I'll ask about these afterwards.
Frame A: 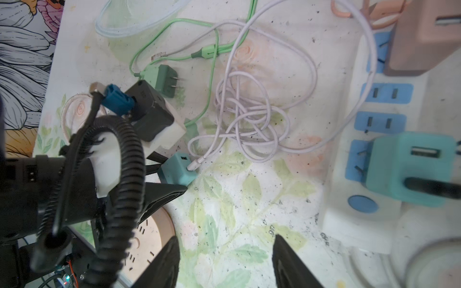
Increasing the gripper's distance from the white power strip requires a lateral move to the left.
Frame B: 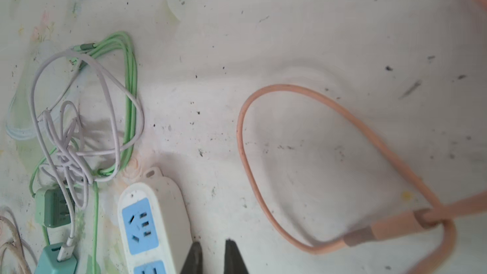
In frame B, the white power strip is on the left.
